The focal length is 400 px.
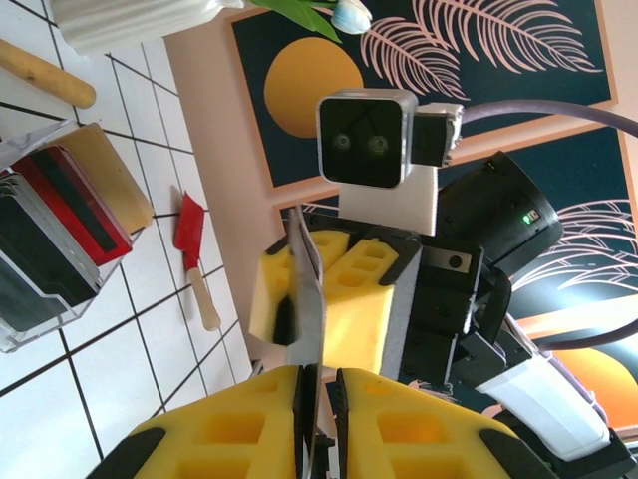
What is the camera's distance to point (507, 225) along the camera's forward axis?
0.241 m

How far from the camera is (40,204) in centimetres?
24.1

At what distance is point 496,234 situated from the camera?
0.243 metres

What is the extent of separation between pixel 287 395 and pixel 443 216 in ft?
0.666

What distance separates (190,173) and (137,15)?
0.285 m

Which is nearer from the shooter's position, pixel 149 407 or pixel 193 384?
pixel 149 407

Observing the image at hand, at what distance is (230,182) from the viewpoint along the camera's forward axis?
2.415 ft

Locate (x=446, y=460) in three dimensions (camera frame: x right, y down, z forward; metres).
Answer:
(0.019, 0.032, 0.057)

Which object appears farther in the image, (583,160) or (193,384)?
(583,160)

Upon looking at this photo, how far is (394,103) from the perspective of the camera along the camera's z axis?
168mm

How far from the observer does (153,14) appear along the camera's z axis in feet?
1.262

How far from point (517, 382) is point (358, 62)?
0.587m

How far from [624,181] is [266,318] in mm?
805

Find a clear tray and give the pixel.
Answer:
[30,289]

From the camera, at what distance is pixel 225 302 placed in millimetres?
668

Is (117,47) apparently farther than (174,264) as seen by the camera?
No

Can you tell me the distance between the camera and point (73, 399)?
0.301 metres

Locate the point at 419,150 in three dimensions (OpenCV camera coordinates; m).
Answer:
(0.047, -0.042, 0.180)
